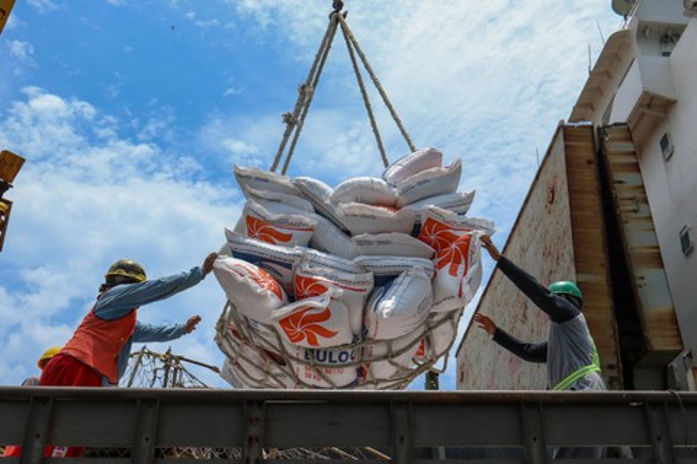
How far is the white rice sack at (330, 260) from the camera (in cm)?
480.5
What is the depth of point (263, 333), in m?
4.852
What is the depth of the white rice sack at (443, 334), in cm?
499.6
